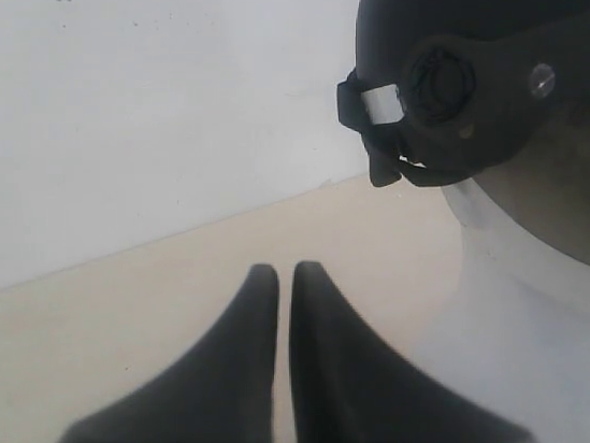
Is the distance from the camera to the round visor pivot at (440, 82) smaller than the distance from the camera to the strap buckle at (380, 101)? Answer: Yep.
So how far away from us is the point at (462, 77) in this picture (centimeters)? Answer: 25.1cm.
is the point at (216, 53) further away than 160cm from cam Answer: Nope.
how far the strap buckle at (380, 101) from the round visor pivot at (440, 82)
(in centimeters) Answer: 4.9cm.
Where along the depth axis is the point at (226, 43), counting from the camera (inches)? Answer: 25.6in.
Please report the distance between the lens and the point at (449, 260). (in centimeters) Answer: 62.1cm.
